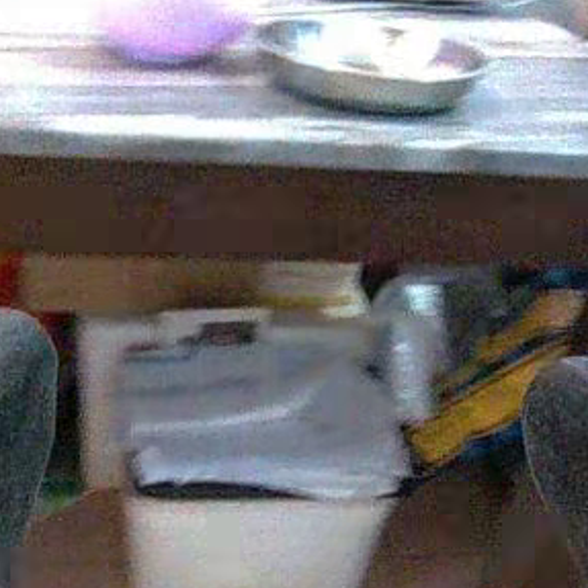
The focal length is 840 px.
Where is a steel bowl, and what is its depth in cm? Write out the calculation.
Location: (373, 50)
Endpoints: (263, 55), (481, 72)
Size in the image = √((481 - 263)² + (72 - 55)²) = 219 px
Actual size ≈ 14.6 cm
Distance = focal length × actual size / size in the image = 840 × 14.6 / 219 = 56.0 cm
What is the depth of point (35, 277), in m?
1.02
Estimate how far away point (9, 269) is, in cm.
104.5
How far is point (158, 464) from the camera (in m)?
0.90
